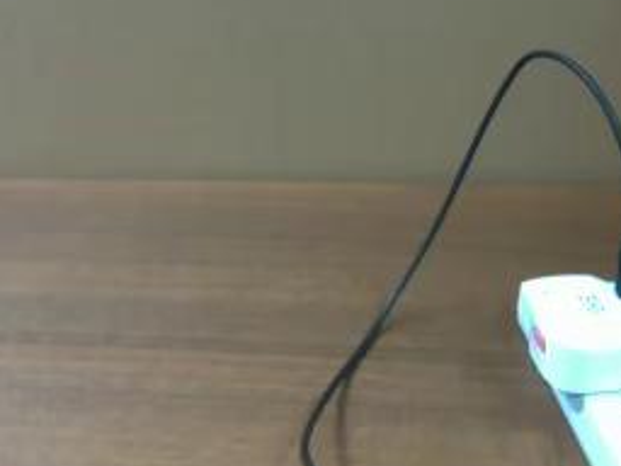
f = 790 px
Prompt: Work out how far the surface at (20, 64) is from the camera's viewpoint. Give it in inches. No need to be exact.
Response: 25 in

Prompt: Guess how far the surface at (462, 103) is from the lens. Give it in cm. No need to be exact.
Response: 61 cm

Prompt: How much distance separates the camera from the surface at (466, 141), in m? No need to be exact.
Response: 0.63 m

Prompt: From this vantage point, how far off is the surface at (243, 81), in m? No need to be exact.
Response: 0.63 m

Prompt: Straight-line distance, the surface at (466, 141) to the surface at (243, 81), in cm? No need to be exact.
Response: 19 cm

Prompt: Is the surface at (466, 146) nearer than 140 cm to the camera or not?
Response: yep

